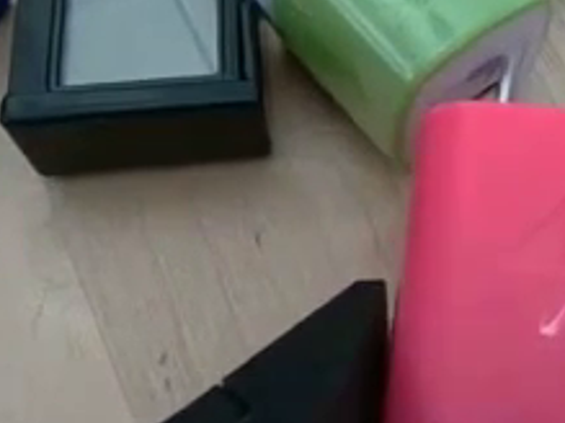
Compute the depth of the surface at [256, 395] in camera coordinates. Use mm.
That's 74 mm.
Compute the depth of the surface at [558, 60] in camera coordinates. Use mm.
That's 132 mm.
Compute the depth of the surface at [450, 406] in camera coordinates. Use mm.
That's 83 mm.
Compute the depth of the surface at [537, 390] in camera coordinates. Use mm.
That's 82 mm.
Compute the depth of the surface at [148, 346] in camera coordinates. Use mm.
That's 120 mm.
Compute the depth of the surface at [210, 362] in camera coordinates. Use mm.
That's 118 mm.
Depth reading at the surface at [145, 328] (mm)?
Approximately 121 mm.
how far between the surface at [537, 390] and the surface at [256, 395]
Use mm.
Around 29 mm, point to point.
